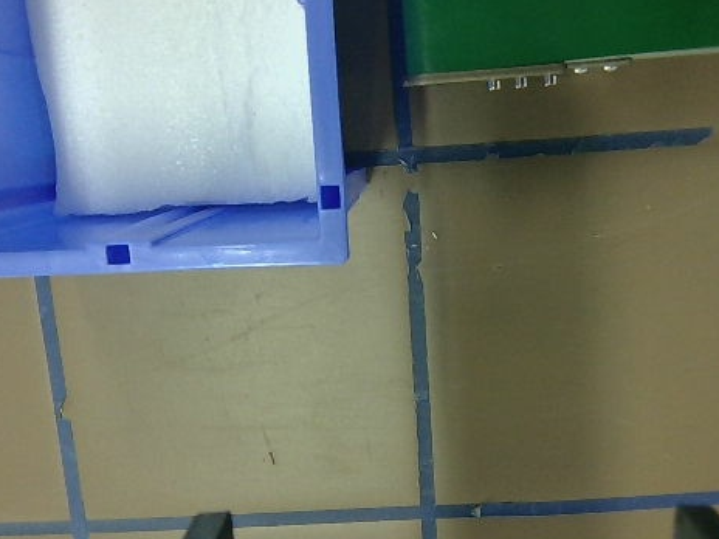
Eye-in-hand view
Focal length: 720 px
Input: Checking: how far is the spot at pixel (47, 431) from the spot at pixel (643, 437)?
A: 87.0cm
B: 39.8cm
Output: B
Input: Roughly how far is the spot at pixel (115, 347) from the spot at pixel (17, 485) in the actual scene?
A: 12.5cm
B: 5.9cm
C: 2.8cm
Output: A
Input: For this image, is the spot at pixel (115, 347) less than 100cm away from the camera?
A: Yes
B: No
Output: A
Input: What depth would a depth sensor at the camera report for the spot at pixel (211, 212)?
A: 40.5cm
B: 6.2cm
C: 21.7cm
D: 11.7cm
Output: A
